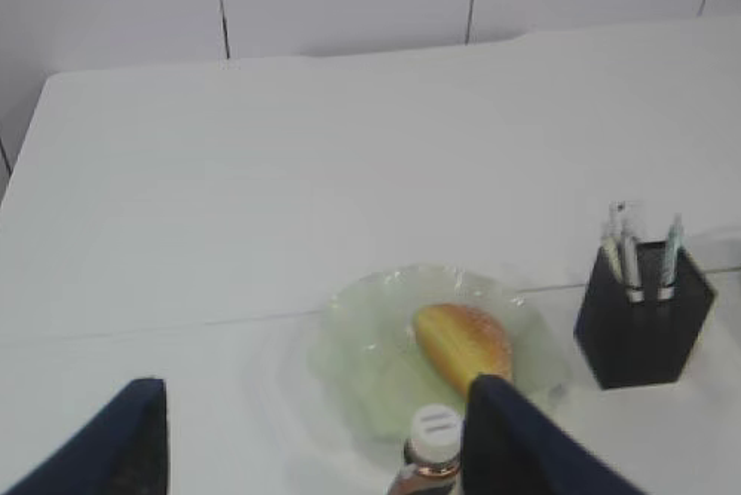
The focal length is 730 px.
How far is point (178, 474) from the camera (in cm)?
60.8
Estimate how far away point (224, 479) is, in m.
0.60
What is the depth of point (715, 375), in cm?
66.2
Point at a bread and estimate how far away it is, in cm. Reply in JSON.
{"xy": [464, 341], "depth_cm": 63.3}
